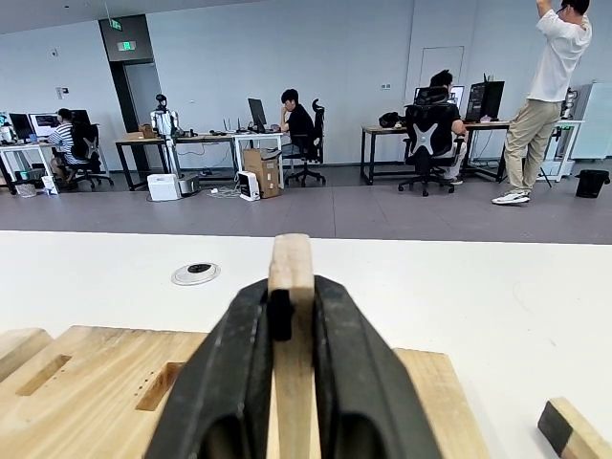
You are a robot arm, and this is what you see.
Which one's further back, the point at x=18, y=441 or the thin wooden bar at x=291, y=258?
the point at x=18, y=441
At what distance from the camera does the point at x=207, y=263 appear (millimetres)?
416 millimetres
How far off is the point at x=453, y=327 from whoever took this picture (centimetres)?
27.7 centimetres
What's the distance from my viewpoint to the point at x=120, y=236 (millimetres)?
520 millimetres
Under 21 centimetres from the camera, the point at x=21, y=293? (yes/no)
no
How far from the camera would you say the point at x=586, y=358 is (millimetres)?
233 millimetres
